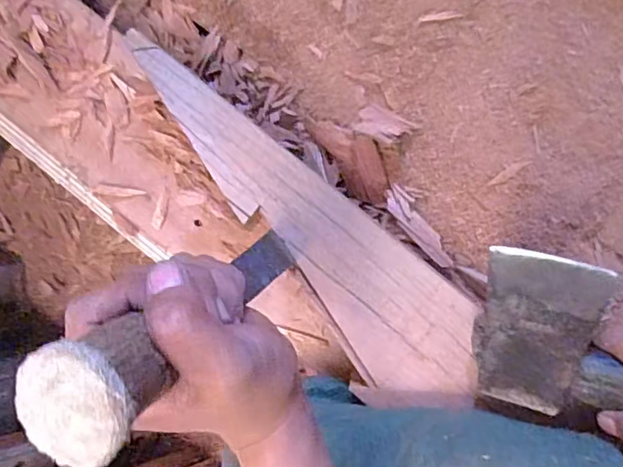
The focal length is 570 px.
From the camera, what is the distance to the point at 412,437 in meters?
0.363

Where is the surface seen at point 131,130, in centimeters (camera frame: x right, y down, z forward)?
(-15.9, -9.1, 50.2)

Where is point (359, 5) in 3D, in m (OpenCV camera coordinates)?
(0.040, -0.192, 0.478)

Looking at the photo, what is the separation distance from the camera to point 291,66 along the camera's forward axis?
0.522 m

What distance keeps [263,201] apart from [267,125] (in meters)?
0.145

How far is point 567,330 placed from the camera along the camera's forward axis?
325mm

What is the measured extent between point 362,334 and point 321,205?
0.098m

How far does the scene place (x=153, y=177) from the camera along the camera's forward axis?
0.503 metres

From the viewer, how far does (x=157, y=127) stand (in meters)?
0.494

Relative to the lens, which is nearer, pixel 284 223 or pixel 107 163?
pixel 284 223

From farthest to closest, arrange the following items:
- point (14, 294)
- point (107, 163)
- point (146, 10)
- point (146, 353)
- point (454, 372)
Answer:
point (14, 294), point (146, 10), point (107, 163), point (454, 372), point (146, 353)

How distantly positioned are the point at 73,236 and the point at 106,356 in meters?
0.990

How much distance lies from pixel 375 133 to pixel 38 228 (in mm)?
845

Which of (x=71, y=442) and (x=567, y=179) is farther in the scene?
(x=567, y=179)

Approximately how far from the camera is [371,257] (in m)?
0.408

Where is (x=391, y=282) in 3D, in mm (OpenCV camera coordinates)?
(57, 35, 407)

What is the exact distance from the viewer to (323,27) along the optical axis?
1.626 feet

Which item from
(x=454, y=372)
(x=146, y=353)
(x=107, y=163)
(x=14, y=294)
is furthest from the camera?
(x=14, y=294)

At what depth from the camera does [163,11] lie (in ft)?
1.852

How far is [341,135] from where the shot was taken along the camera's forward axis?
47.6cm

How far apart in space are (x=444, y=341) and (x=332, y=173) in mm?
180

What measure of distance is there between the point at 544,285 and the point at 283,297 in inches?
9.16

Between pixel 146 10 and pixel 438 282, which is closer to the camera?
pixel 438 282
